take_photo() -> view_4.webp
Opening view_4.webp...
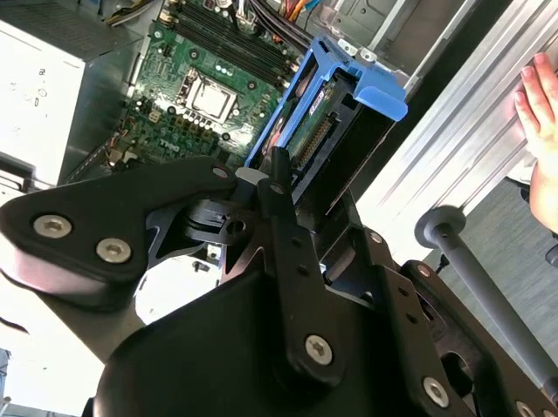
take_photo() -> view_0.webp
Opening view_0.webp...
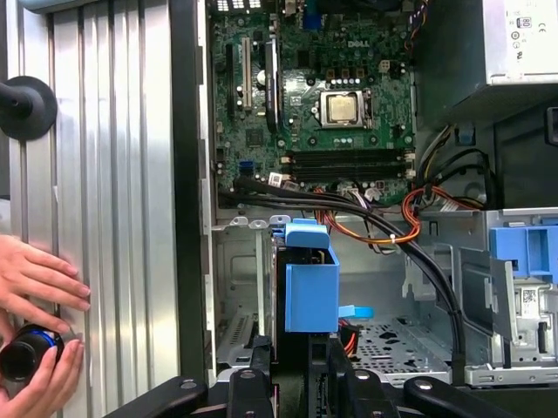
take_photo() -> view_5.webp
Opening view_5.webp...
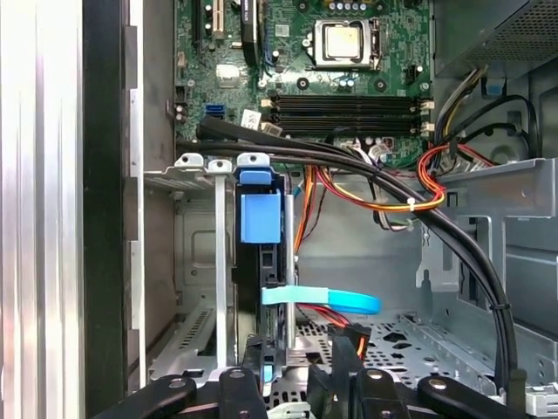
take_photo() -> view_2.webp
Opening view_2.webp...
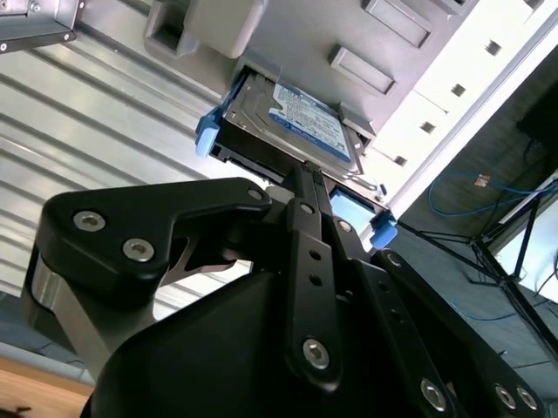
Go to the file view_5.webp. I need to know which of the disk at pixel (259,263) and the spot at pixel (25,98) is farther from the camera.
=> The spot at pixel (25,98)
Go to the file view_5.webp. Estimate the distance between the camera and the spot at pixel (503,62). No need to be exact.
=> 12 inches
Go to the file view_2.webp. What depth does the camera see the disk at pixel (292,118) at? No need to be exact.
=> 9 inches
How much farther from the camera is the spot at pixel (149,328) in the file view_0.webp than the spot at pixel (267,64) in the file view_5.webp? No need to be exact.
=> 5 inches
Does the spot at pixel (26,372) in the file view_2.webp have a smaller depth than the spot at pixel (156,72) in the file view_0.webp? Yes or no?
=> No
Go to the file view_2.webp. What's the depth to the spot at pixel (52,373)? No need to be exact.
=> 33 inches
